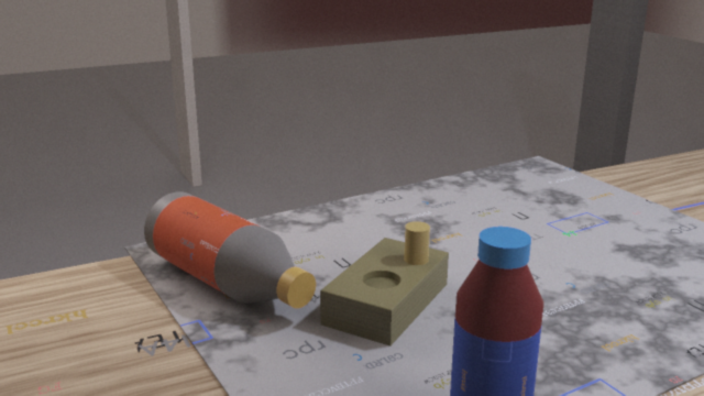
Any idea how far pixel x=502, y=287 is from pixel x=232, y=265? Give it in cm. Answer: 25 cm
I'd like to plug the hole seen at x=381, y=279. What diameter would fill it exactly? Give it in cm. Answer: 3 cm
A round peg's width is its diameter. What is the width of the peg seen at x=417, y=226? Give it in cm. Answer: 2 cm
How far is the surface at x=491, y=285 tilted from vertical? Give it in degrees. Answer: 26°
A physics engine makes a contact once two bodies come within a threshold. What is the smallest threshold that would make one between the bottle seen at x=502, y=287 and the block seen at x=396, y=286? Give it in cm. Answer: 8 cm
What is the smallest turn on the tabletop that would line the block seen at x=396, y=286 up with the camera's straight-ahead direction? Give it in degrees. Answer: 29°
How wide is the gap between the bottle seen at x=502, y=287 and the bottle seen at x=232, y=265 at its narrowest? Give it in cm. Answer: 15 cm
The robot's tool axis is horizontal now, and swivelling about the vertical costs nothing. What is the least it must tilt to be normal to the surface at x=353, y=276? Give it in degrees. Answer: 90°
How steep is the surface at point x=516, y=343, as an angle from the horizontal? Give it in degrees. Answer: 89°
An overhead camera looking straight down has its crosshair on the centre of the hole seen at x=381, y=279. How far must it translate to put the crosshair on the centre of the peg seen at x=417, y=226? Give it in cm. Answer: 5 cm
